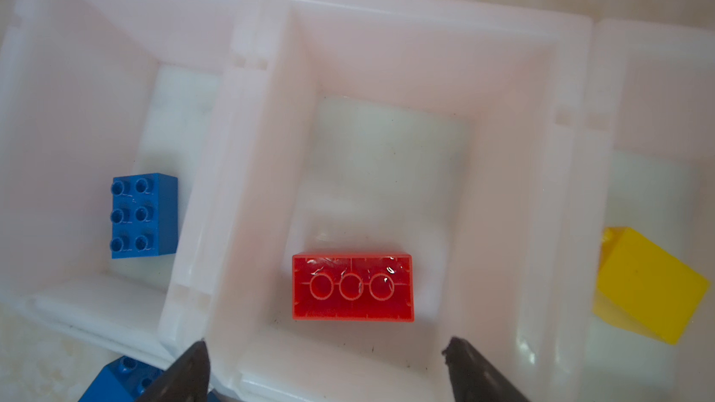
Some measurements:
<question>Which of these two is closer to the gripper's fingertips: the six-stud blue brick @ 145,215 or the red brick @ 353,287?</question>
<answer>red brick</answer>
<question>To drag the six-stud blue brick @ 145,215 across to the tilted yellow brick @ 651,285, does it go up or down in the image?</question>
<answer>down</answer>
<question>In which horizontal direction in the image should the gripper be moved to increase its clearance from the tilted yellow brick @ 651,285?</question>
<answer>left</answer>
